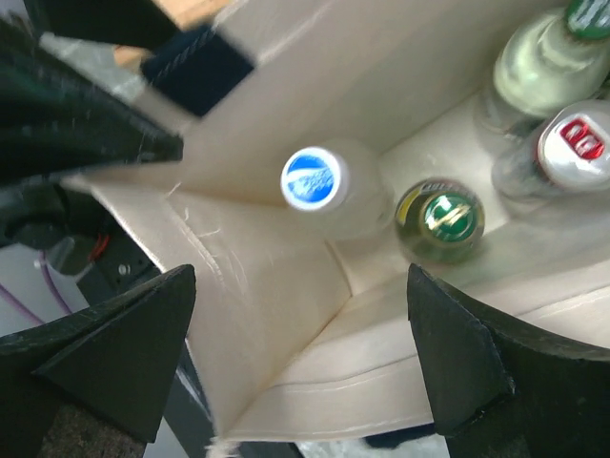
Q1. Based on this wrist cam shot, is the silver can at pixel x=562, y=159 left of where the TCP is now?
A. No
B. Yes
A1. A

Q2. What is the distance that the fingertips are from the beverage at pixel x=331, y=181?
A. 29 mm
B. 50 mm
A2. B

Q3. What depth does the camera see the silver can at pixel x=562, y=159 at?
A. 326 mm
B. 216 mm
A3. B

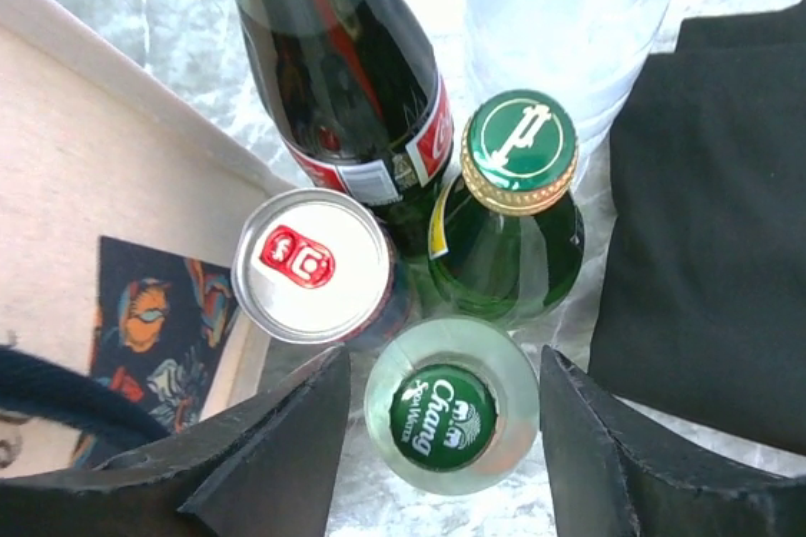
Q4. Based on this wrist cam shot, is the cola bottle at pixel x=351, y=88 left of where the TCP is now?
A. No
B. Yes
A4. B

Q5. What is the distance that the fingertips are from the green-capped bottle at pixel x=453, y=397? No need to be exact.
A5. 12 mm

Q6. What depth does the camera see the cola bottle at pixel x=351, y=88 at?
A. 247 mm
B. 414 mm
C. 147 mm
A6. C

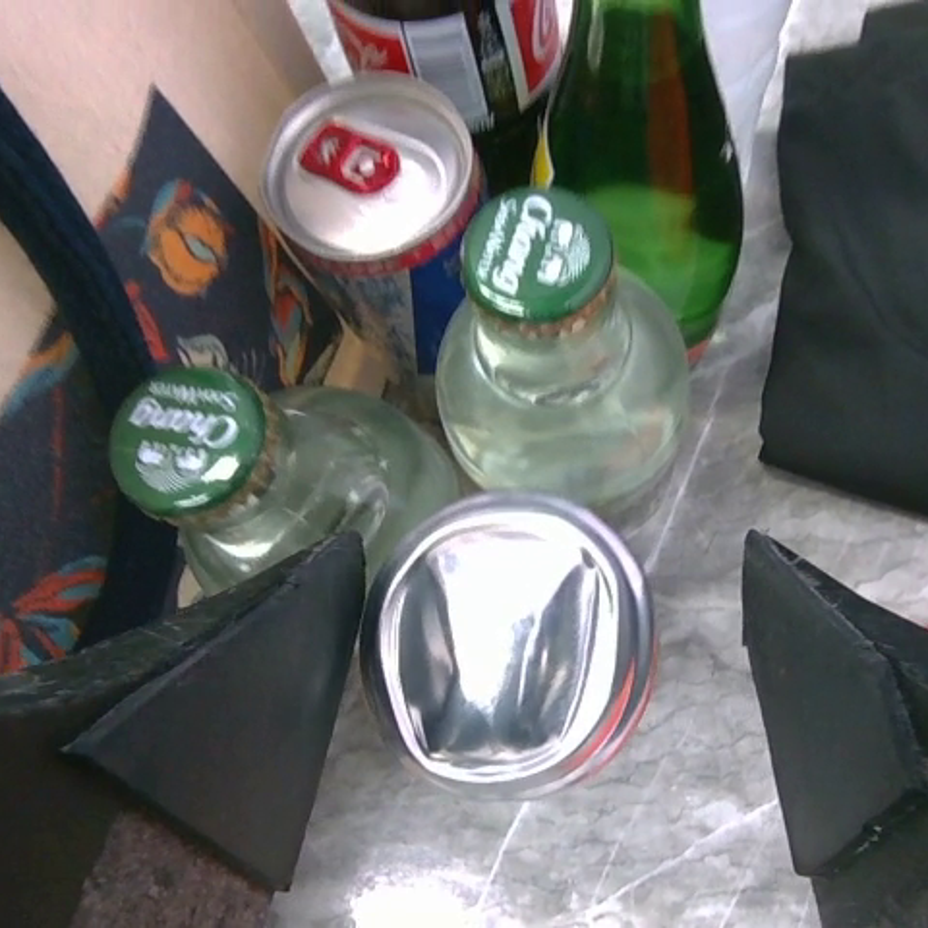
Q7. Based on this wrist cam shot, is the cola bottle at pixel x=490, y=53 left of where the TCP is now?
A. Yes
B. No
A7. A

Q8. What is the distance that the fingertips are from the green bottle at pixel x=635, y=136?
A. 48 mm
B. 101 mm
A8. B

Q9. What depth does the camera see the cola bottle at pixel x=490, y=53 at?
A. 84 mm
B. 126 mm
C. 187 mm
A9. C

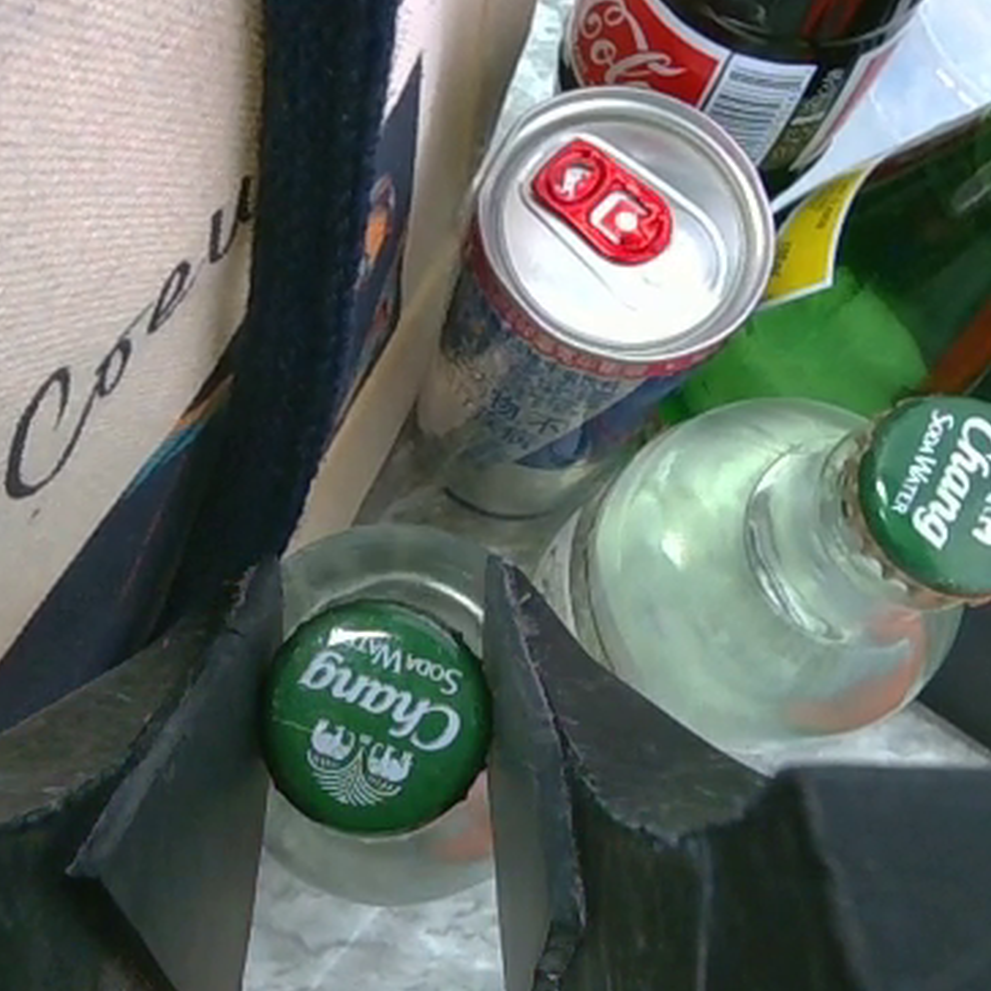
Q10. Based on this wrist cam shot, is the green bottle at pixel x=932, y=265 left of where the TCP is now?
A. Yes
B. No
A10. B

Q11. What is the distance that the fingertips are from the beverage cap at pixel x=377, y=695?
A. 56 mm
B. 33 mm
C. 19 mm
A11. B

Q12. What depth does the camera see the green bottle at pixel x=932, y=265 at?
A. 317 mm
B. 187 mm
A12. B

